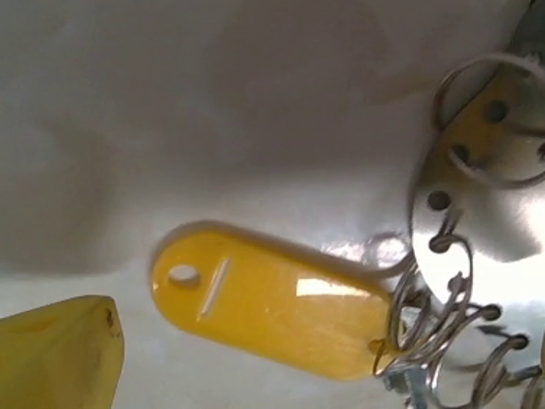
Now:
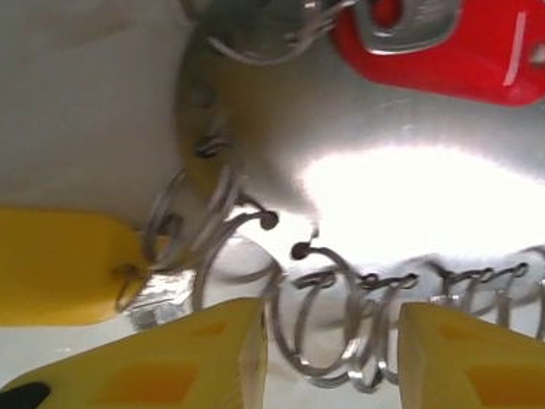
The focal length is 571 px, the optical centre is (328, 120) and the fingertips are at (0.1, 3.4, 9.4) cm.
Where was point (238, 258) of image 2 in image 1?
[465, 348]
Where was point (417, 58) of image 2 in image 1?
out of view
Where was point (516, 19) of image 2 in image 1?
out of view
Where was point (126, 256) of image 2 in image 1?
[380, 330]
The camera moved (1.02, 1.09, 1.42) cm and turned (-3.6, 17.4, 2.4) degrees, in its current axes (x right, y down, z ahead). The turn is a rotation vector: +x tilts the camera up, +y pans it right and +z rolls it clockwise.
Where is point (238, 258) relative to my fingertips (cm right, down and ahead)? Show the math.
In image 1: (465, 348)
Lens distortion: small
Corrected for the turn = (465, 348) rotated by (3.6, -17.4, -2.4) degrees = (296, 300)
Parallax in x = 296 - 238 = 58 px
Pixels from centre = 296 - 328 = -32 px
Depth = (focal length * move right - pixels from centre * move ahead) / parallax = (571 * 1.02 - (-32) * 1.42) / 58 = (582.42 - (-45.44)) / 58 = 627.86 / 58 = 10.8 cm
Right of the camera = (x - centre x) * depth / focal length = (238 - 328) * 10.8 / 571 = -1.7 cm
Down from the camera = (y - centre y) * depth / focal length = (258 - 120) * 10.8 / 571 = 2.6 cm
Offset = (right, down, depth) - fingertips = (-1.7, 2.6, 10.8) - (0.1, 3.4, 9.4) = (-1.8, -0.8, 1.4) cm
Between the fingers? no
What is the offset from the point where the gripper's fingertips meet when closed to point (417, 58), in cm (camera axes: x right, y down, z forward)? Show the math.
In image 1: out of view, so can't triangulate
Depth ≈ 9.9 cm
Right of the camera = (x - centre x) * depth / focal length = (417 - 328) * 9.9 / 571 = 1.5 cm
Down from the camera = (y - centre y) * depth / focal length = (58 - 120) * 9.9 / 571 = -1.1 cm
Offset = (right, down, depth) - fingertips = (1.5, -1.1, 9.9) - (0.1, 3.4, 9.4) = (1.4, -4.5, 0.5) cm
Between the fingers? no
